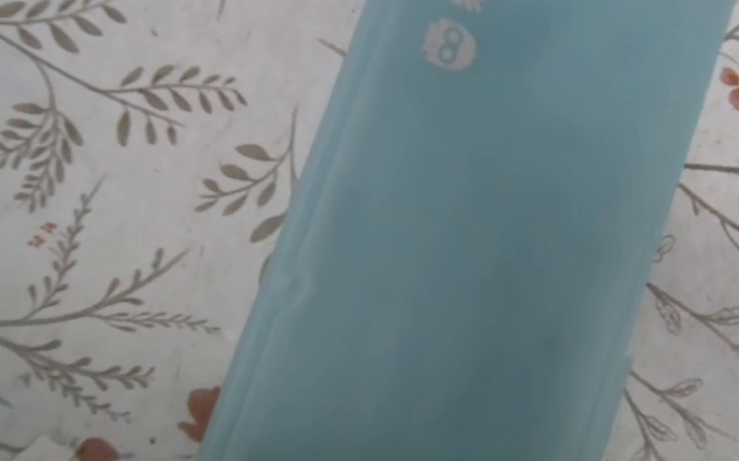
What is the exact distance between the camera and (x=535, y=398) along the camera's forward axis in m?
0.112

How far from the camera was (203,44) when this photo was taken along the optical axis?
0.432 ft

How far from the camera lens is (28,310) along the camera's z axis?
120 millimetres

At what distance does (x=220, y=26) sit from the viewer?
0.435 feet

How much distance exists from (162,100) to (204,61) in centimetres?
1.3

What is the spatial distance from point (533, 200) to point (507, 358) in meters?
0.035

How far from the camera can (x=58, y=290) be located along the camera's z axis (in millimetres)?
121

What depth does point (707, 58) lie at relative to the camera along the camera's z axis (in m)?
0.131

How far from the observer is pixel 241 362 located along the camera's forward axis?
4.57 inches

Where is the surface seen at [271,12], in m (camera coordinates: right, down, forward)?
(-0.022, -0.046, 0.134)

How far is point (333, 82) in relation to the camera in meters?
0.131

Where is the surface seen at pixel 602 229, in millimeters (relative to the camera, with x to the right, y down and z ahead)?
(55, 0, 120)

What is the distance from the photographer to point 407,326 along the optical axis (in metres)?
0.114

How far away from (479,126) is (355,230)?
0.036 meters

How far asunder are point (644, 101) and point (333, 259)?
83 mm

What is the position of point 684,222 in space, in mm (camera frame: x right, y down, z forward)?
(76, -1, 123)

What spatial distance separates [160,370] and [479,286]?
0.073m
